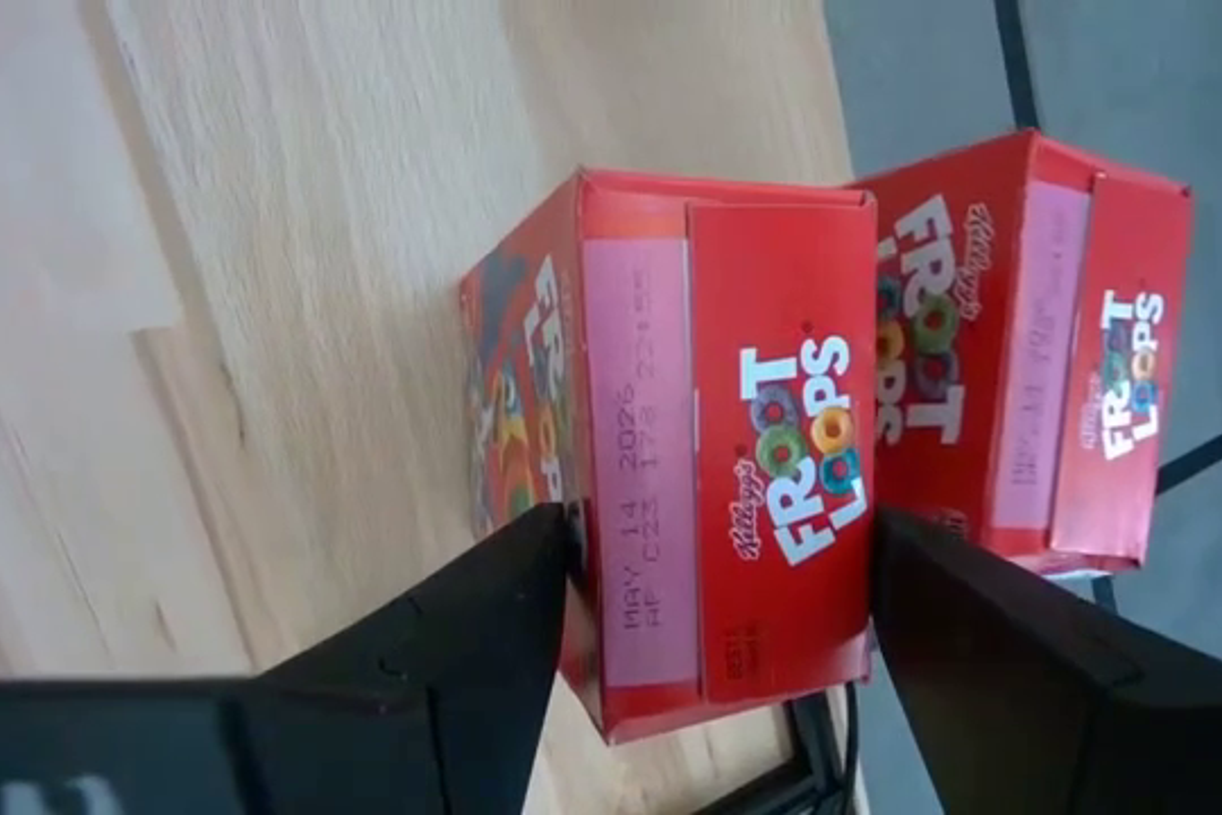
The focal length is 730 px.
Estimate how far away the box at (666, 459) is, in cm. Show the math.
Real size ≈ 6.9 cm
Edge pixels: (664, 730), (669, 180)
Size in pixels = √((669 − 664)² + (730 − 180)²) = 550 px
Distance = focal length × real size ÷ size in pixels = 730 × 6.9 ÷ 550 = 9.2 cm
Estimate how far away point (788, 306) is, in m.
0.093
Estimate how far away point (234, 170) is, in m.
0.174
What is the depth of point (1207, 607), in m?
2.080
